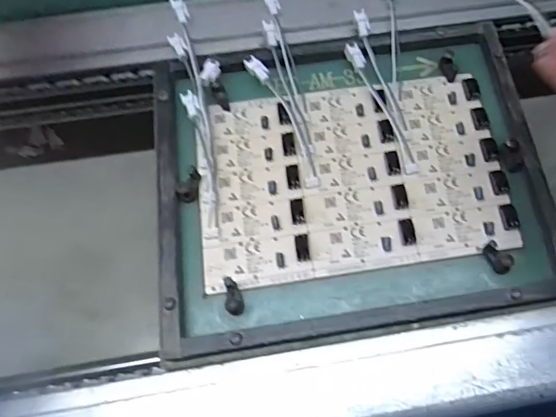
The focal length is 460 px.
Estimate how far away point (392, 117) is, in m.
0.295
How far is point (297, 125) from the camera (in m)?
0.298
